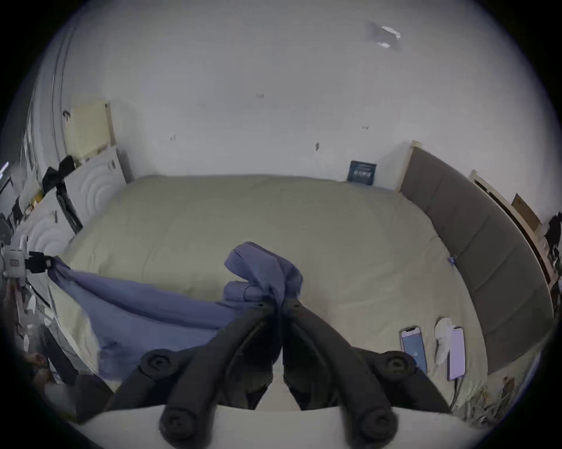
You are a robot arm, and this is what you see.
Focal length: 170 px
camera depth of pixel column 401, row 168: 87.4 cm.
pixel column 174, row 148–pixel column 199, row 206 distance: 65.5 cm.
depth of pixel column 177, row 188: 85.5 cm.
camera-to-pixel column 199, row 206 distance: 70.2 cm.
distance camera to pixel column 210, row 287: 40.1 cm.
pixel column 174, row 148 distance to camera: 95.5 cm.
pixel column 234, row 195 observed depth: 78.6 cm.
